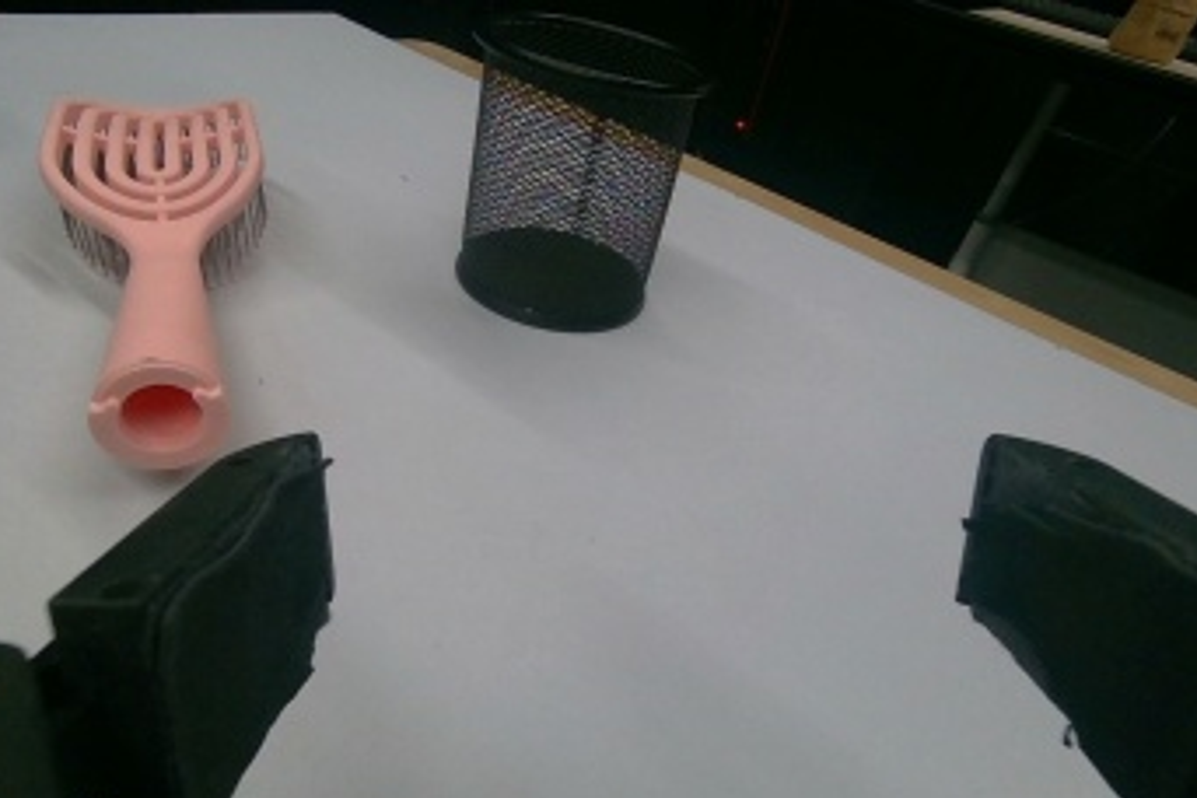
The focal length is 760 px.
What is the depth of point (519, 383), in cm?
27.1
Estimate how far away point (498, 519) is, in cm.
21.6
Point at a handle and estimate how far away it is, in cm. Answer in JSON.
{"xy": [162, 411], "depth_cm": 19.3}
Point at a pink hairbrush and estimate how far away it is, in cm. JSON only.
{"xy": [152, 173], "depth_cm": 27.0}
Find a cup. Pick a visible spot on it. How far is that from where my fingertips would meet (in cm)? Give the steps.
Where the fingertips would meet: pixel (639, 478), depth ≈ 11.2 cm
Cup: pixel (593, 92), depth ≈ 25.0 cm
Ahead = object depth - fingertip depth = 25.0 - 11.2 = 13.8 cm
Right of the fingertips ≈ -0.4 cm
Down from the fingertips ≈ -11.7 cm
Distance = √(ahead² + right² + down²) = √(13.8² + (-0.4)² + (-11.7)²) = 18.1 cm
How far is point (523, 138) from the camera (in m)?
0.266
